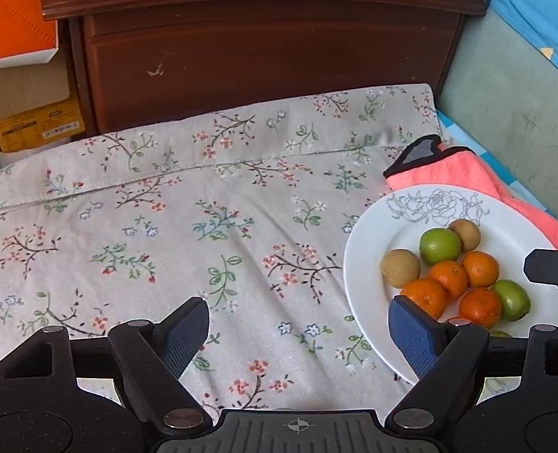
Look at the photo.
From the viewpoint of this photo, the spot at pixel 512,191 is 40.1 centimetres away.
From the viewpoint of this photo, the spot at pixel 390,396 is 22.4 centimetres away.
From the viewpoint of this photo, the spot at pixel 447,333 is 9.9 centimetres away.
From the viewpoint of this photo, the spot at pixel 540,437 is 4.8 centimetres away.
